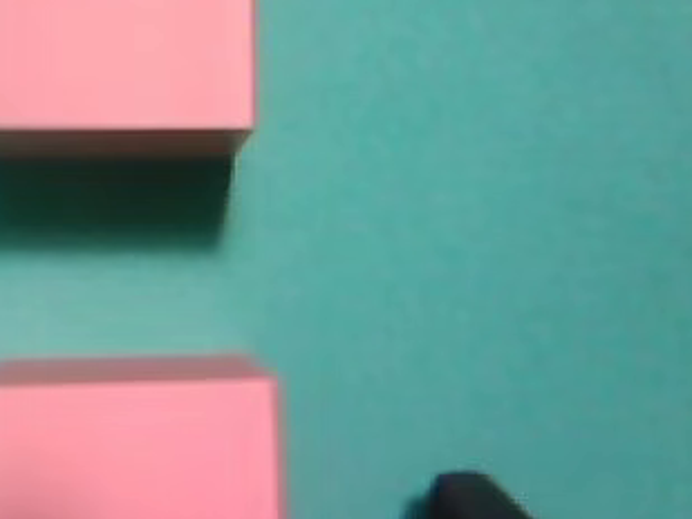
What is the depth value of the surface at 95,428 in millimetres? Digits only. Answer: 93
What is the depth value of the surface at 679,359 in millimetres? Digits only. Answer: 139
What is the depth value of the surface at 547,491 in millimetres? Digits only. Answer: 136
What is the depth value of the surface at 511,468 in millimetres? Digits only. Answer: 135
